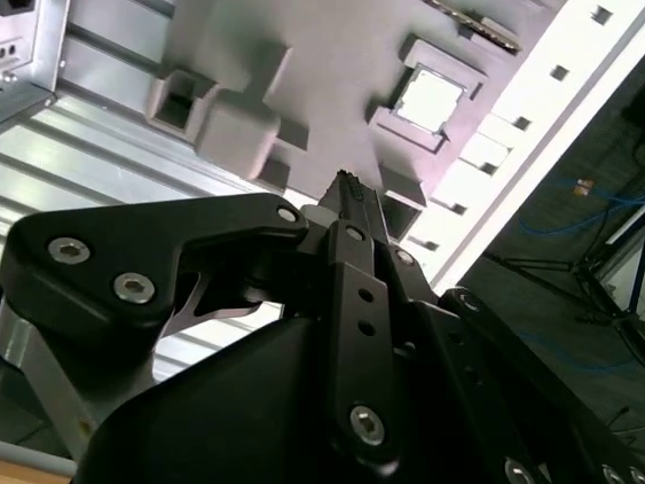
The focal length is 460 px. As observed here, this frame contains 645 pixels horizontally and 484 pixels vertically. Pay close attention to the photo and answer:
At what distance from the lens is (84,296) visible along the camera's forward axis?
2.76 inches

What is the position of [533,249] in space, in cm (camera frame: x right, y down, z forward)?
(65.6, 2.3, 141.6)

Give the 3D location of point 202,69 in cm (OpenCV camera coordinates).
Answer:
(-8.2, -11.7, 30.4)

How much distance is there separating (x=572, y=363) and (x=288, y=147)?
1768 mm

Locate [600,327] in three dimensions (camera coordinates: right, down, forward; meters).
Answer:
(0.969, 0.297, 1.585)

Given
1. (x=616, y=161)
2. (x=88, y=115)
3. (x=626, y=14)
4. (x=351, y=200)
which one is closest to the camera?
(x=351, y=200)

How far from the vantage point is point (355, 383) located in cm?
7.3

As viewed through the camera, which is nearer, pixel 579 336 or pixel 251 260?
pixel 251 260

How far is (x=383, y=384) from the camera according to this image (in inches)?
2.98

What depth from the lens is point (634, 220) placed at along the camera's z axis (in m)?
1.062

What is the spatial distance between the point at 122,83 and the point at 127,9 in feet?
0.162

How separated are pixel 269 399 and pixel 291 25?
27.2 centimetres

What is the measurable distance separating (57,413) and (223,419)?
0.032 metres

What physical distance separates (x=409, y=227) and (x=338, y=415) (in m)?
0.268

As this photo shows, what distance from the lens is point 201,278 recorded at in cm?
10.4

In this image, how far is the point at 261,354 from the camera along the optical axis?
0.079 meters

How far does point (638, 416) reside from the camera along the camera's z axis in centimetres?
189.4

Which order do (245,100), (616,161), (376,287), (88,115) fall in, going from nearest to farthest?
1. (376,287)
2. (245,100)
3. (88,115)
4. (616,161)

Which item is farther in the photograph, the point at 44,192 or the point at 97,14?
the point at 44,192

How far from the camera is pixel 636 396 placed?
1.815 m

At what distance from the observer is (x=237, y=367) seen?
0.074m

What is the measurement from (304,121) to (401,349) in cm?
24.9

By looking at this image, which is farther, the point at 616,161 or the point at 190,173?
the point at 616,161
